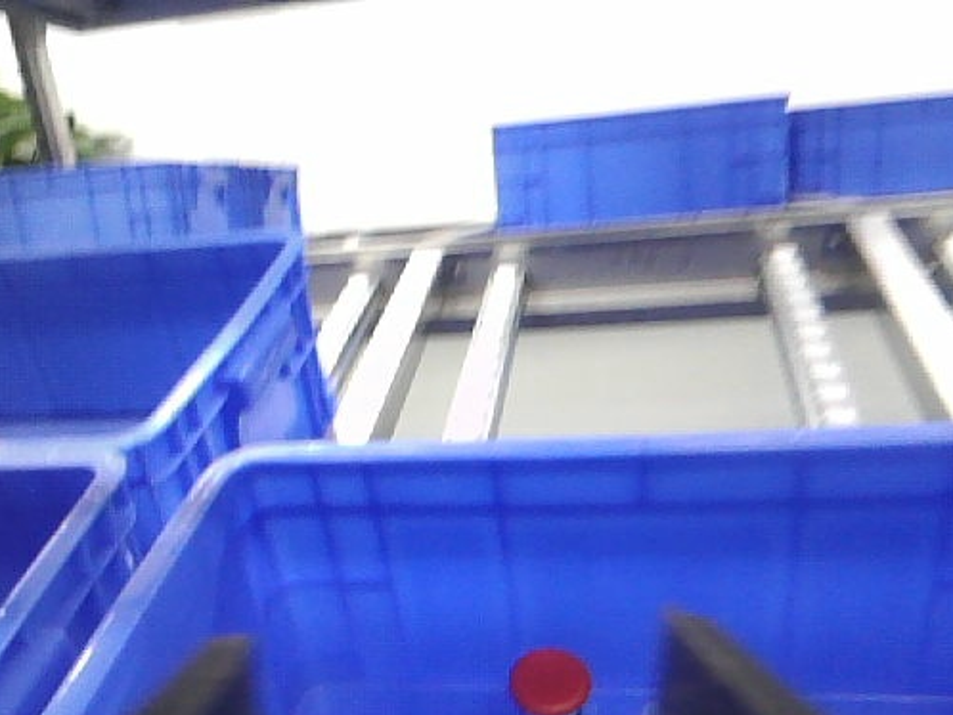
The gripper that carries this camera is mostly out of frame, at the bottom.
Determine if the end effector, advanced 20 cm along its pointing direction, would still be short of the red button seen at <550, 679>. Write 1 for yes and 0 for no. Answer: 1
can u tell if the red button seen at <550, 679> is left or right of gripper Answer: right
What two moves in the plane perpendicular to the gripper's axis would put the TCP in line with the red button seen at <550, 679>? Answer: 4.9 cm to the right; 18.3 cm down
